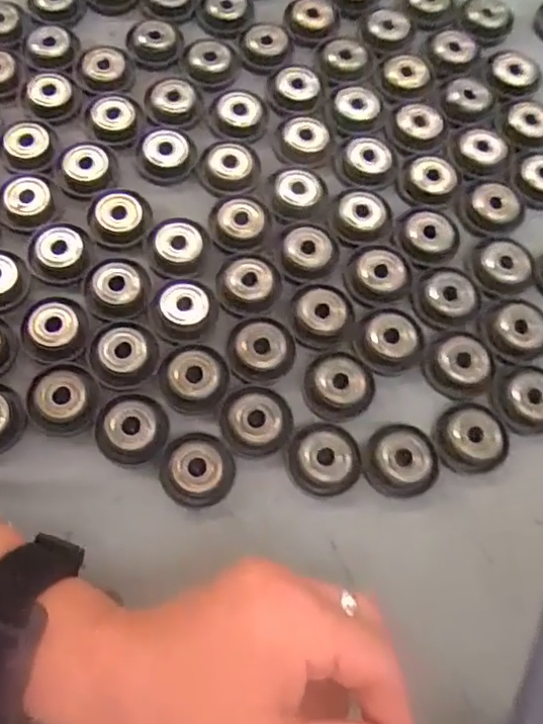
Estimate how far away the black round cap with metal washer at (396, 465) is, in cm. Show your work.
Opposite edges: (363, 460), (438, 460)
Actual size ≈ 3.3 cm
Size in pixels = 438 - 363 = 75 px
Focal length ≈ 640 px
Distance from the camera = focal length · actual size / size in pixels = 640 · 3.3 / 75 = 28.2 cm
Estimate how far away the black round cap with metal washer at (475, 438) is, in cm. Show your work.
Opposite edges: (434, 439), (508, 439)
Actual size ≈ 3.3 cm
Size in pixels = 508 - 434 = 74 px
Distance from the camera = focal length · actual size / size in pixels = 640 · 3.3 / 74 = 28.5 cm
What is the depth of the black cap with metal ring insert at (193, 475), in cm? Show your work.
Opposite edges: (160, 470), (235, 470)
Actual size ≈ 3.2 cm
Size in pixels = 235 - 160 = 75 px
Distance from the camera = focal length · actual size / size in pixels = 640 · 3.2 / 75 = 27.3 cm
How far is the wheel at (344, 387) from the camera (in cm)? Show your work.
Opposite edges: (303, 386), (375, 386)
Actual size ≈ 3.3 cm
Size in pixels = 375 - 303 = 72 px
Distance from the camera = focal length · actual size / size in pixels = 640 · 3.3 / 72 = 29.3 cm
